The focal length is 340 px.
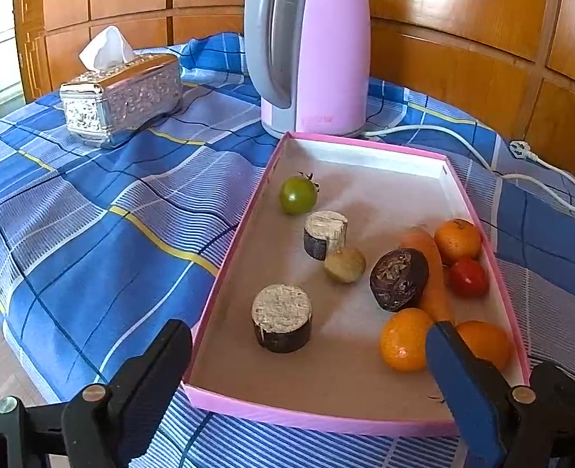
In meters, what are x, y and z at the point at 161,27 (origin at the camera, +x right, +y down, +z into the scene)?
(-0.307, -0.487, 0.656)

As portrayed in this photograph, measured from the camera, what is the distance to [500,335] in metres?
0.163

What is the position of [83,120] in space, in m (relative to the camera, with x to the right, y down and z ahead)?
(-0.286, -0.155, 0.391)

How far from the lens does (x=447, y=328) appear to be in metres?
0.097

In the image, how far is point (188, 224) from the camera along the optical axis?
27.9cm

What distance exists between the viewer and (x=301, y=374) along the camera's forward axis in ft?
0.589

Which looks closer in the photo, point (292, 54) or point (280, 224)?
point (280, 224)

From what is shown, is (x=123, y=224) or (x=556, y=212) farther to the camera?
(x=556, y=212)

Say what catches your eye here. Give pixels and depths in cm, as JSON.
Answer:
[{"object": "green tomato", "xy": [297, 195], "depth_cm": 27.5}, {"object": "blue checked cloth", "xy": [80, 232], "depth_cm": 26.9}, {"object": "dark wrinkled fruit", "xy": [399, 279], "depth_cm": 19.8}, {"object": "pink kettle", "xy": [311, 44], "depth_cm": 32.6}, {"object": "pink-rimmed tray", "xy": [223, 281], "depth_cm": 20.3}, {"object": "small brownish fruit", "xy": [345, 265], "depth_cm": 22.3}]

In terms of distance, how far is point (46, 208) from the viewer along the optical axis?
293 mm

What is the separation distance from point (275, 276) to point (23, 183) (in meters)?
0.358

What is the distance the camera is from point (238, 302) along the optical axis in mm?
215

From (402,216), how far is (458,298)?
100 millimetres

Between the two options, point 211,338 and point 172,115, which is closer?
point 211,338

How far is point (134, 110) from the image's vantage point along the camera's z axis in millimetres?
416

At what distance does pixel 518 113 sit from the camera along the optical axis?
43.5 centimetres

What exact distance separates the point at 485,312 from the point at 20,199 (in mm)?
469

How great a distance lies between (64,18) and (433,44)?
1130 mm
